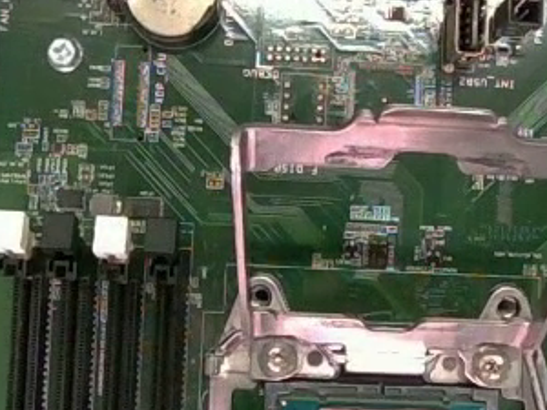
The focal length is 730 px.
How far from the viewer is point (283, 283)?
0.533 feet

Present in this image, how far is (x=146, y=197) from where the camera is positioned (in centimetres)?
16.4

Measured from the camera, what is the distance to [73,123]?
6.52 inches

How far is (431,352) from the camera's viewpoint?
15.4 cm

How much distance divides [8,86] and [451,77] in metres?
0.100

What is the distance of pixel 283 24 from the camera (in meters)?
0.165

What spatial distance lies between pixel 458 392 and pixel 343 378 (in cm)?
2.5

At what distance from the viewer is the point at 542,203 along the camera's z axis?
0.527 ft

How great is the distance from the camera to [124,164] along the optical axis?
0.165 metres

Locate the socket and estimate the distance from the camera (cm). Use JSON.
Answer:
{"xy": [325, 394], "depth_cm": 15.7}

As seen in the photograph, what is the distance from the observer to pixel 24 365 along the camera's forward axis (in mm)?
161

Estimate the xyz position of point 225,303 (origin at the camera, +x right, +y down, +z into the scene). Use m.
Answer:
(-0.010, 0.022, 0.163)

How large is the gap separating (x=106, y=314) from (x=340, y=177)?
0.059 m

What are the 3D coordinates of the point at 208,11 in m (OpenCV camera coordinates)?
(-0.014, -0.042, 0.160)

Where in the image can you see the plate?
[423,144]

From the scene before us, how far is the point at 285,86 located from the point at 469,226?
0.052 metres
